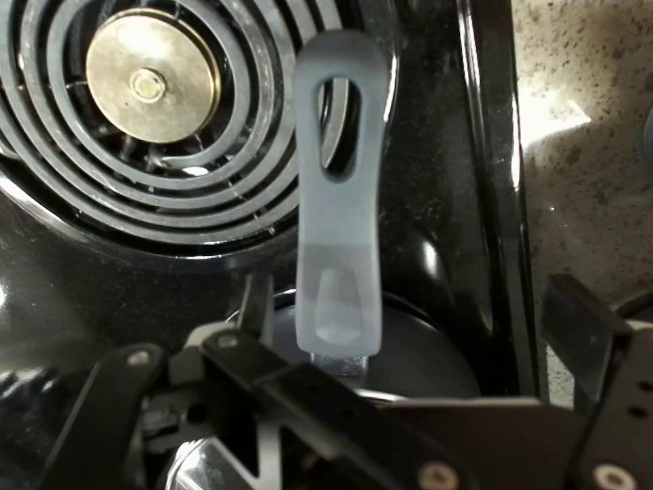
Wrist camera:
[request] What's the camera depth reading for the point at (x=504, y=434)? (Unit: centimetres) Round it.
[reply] 9
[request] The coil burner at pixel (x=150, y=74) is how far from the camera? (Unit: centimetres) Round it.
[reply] 23
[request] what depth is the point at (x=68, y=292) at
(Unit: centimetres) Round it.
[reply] 33
